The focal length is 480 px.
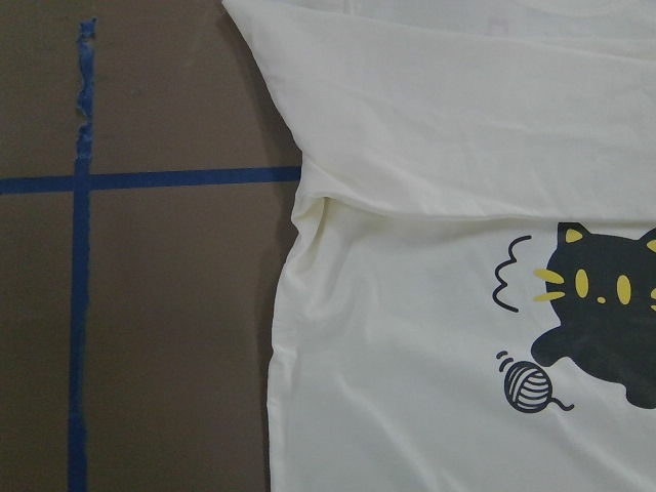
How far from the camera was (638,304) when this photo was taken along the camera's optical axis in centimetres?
31.5

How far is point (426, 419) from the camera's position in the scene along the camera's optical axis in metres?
0.28

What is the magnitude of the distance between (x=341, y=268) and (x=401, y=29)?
0.598ft

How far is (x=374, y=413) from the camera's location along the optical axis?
0.28 m

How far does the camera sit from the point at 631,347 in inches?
12.12

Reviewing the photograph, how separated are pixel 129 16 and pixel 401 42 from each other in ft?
0.62

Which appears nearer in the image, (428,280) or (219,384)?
(219,384)

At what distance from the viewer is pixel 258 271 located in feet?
0.97

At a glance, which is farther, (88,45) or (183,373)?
(88,45)

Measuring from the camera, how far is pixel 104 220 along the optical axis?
289 mm

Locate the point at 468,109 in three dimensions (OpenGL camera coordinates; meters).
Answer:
(0.098, 0.097, -0.332)

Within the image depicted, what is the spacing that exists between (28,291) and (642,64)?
1.483 feet

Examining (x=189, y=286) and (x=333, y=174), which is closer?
(x=189, y=286)

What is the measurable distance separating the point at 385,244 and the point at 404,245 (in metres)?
0.01

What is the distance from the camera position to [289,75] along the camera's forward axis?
0.32 metres

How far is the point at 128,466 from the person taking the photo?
26.2 centimetres

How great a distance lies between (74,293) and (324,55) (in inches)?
8.78

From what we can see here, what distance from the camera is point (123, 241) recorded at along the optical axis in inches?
11.33

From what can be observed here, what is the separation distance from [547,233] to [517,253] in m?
0.03

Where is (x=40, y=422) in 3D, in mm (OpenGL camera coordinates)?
(-158, -96, -261)

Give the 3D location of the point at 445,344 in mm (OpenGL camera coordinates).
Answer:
(72, -59, -293)
